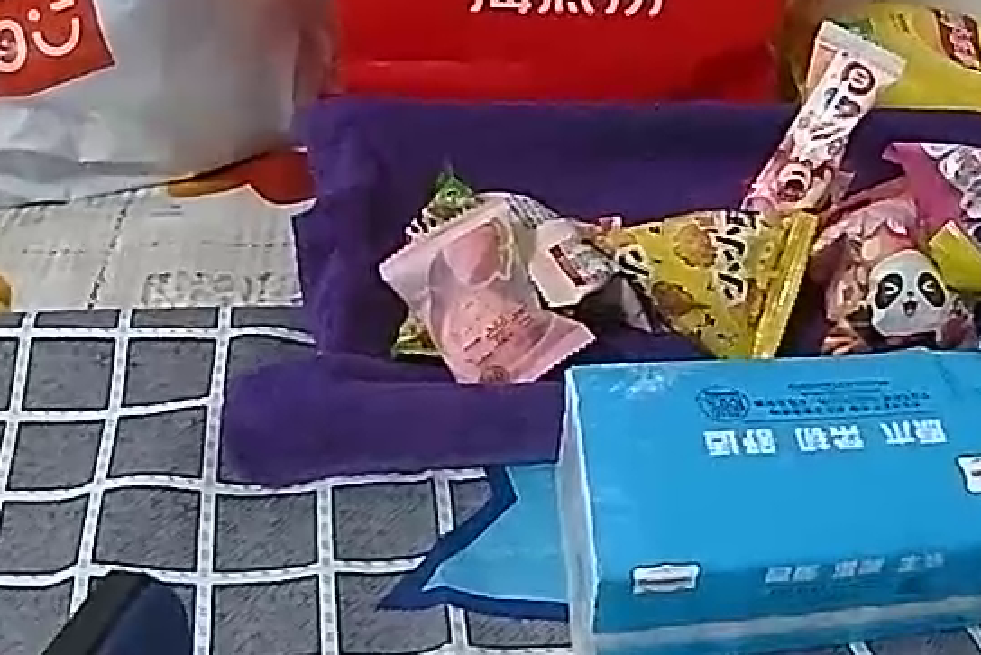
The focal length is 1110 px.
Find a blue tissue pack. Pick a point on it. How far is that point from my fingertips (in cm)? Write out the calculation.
Where the fingertips would meet: pixel (640, 560), depth ≈ 13.1 cm
Blue tissue pack: pixel (736, 502), depth ≈ 31.7 cm
Forward = object depth - fingertip depth = 31.7 - 13.1 = 18.6 cm
Right of the fingertips ≈ 2.8 cm
Down from the fingertips ≈ 3.2 cm
Total distance = √(forward² + right² + down²) = √(18.6² + 2.8² + 3.2²) = 19.1 cm
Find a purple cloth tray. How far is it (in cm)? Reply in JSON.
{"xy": [347, 405], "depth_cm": 36.2}
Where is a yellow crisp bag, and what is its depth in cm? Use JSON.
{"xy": [956, 64], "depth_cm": 61.4}
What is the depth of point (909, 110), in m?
0.573
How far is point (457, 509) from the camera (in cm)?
37.4
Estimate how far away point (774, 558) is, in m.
0.306
